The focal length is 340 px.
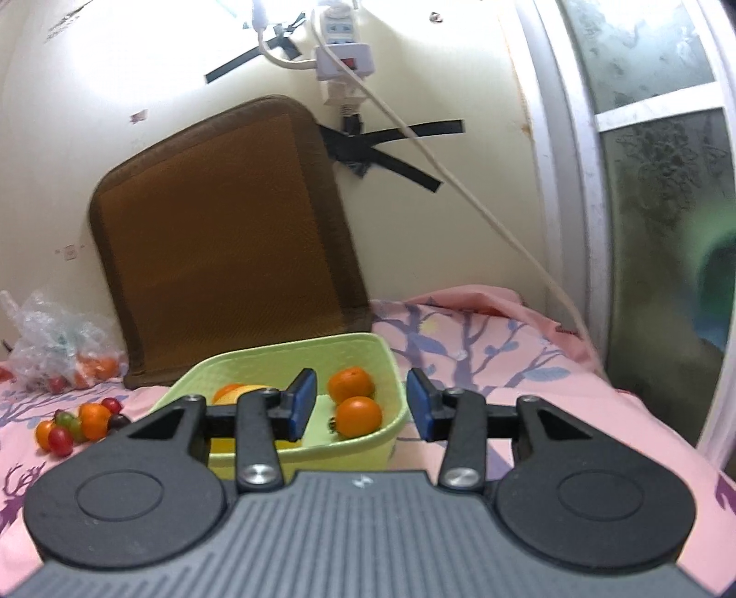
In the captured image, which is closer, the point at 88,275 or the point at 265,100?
the point at 265,100

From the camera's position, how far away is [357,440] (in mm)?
152

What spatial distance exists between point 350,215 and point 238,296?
7.12 inches

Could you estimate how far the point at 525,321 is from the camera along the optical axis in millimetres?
383

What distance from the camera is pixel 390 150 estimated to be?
1.369 ft

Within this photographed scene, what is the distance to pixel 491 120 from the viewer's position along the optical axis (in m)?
0.408

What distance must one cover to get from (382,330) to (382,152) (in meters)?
0.225

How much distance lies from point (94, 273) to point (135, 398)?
25.8cm

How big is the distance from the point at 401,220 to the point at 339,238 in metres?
0.085

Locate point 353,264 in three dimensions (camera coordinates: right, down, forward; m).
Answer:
(-0.006, -0.037, 0.430)

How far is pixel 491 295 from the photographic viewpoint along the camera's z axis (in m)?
0.413

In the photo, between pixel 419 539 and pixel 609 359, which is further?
pixel 609 359

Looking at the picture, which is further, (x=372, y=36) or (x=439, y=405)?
(x=372, y=36)

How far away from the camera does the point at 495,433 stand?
0.283ft

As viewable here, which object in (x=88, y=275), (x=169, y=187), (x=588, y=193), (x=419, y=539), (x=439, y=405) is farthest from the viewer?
(x=88, y=275)

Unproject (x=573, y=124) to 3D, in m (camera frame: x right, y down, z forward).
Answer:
(0.289, -0.228, 0.352)

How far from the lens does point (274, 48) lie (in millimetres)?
382

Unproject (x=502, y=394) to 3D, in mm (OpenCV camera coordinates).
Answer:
(113, 79, 245)

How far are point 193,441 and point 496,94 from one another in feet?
1.686

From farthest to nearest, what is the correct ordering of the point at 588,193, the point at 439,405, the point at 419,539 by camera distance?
the point at 588,193, the point at 439,405, the point at 419,539

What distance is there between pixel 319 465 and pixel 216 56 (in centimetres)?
52.6

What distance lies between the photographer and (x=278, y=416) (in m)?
0.092

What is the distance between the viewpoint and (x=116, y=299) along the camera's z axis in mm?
451
